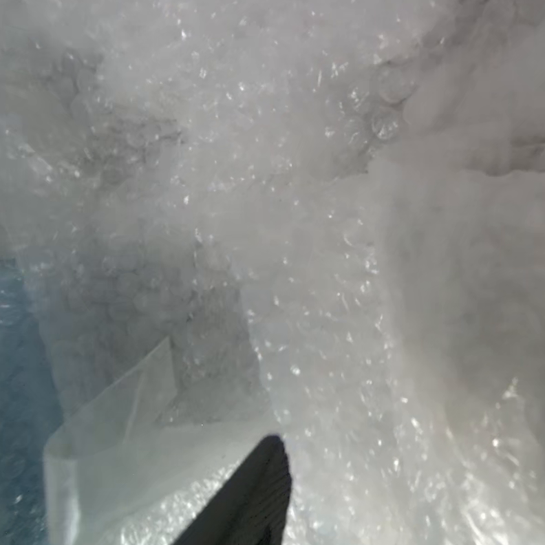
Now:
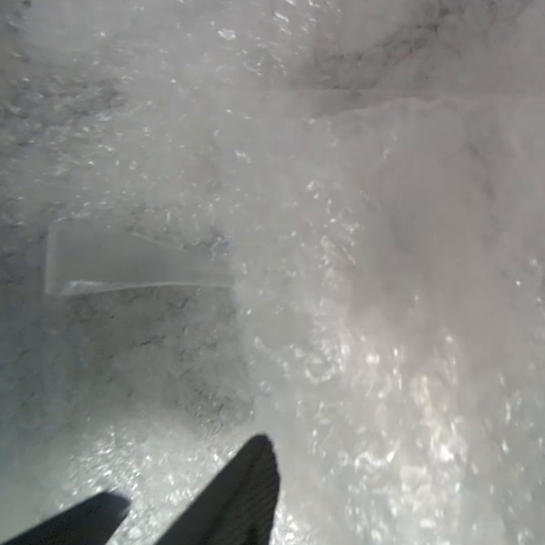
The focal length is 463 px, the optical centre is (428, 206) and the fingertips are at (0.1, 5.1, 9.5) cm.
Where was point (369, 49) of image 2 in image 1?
[409, 52]
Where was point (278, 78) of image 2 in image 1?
[326, 94]
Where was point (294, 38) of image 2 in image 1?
[335, 51]
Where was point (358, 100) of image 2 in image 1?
[404, 108]
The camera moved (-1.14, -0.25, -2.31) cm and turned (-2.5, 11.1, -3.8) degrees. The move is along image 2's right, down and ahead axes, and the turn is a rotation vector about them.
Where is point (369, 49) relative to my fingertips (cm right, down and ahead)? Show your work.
Match in image 1: (409, 52)
Lens distortion: small
Corrected for the turn = (409, 52) rotated by (2.5, -11.1, 3.8) degrees = (328, 21)
Shift in x = 328 − 369 = -41 px
Pixels from centre = 328 − 428 = -100 px
Depth = (focal length × move right − pixels from centre × move ahead) / shift = (463 × (-1.14) − (-100) × (-2.31)) / (-41) = (-527.82 − 231) / (-41) = -758.82 / (-41) = 18.5 cm
Right of the camera ≈ -2.3 cm
Down from the camera ≈ -5.8 cm
From the fingertips = (right, down, depth) − fingertips = (-2.3, -5.8, 18.5) − (0.1, 5.1, 9.5) = (-2.4, -10.9, 9.0) cm
Between the fingers? no
